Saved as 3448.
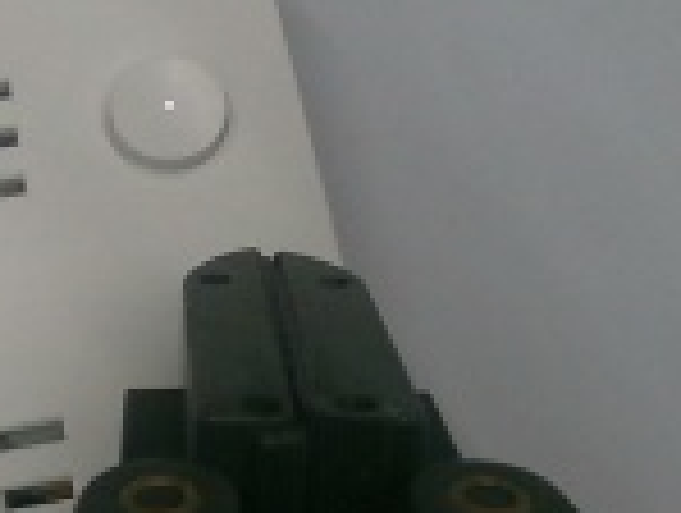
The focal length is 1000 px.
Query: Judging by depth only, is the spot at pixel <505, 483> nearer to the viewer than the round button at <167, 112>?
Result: yes
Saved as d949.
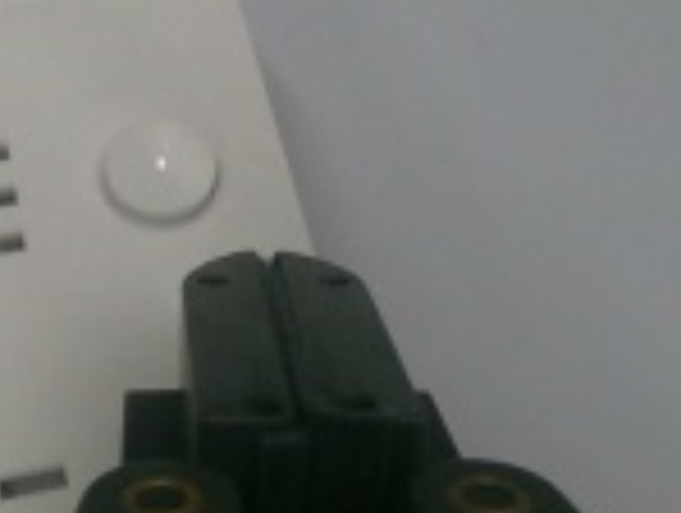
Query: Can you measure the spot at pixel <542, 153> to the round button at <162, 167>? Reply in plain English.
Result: Around 78 mm, point to point.
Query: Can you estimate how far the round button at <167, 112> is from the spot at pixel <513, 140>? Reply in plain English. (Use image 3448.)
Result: approx 67 mm
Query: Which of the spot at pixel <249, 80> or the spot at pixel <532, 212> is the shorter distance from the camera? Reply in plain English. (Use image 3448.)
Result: Closer: the spot at pixel <249, 80>
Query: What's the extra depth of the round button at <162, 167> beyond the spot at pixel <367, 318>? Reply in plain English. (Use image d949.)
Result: Just about 31 mm.
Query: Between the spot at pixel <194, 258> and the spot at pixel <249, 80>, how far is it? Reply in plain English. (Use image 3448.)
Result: Roughly 24 mm in a straight line.
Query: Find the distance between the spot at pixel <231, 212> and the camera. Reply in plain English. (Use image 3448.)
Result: Somewhere near 116 mm.
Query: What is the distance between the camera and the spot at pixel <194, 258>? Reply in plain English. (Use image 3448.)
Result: 113 mm.
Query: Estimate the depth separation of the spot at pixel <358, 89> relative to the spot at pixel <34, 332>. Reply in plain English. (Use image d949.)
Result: Around 62 mm deeper.
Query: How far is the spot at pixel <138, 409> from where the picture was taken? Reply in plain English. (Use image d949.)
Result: Close to 85 mm.
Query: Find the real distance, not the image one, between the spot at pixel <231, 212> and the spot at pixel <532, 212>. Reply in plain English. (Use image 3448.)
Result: About 61 mm, straight-line.
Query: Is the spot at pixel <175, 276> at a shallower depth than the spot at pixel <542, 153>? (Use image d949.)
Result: yes
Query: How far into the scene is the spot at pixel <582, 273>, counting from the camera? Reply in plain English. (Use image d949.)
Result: I'd estimate 169 mm.
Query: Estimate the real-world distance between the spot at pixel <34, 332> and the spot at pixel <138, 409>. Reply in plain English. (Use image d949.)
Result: About 33 mm apart.
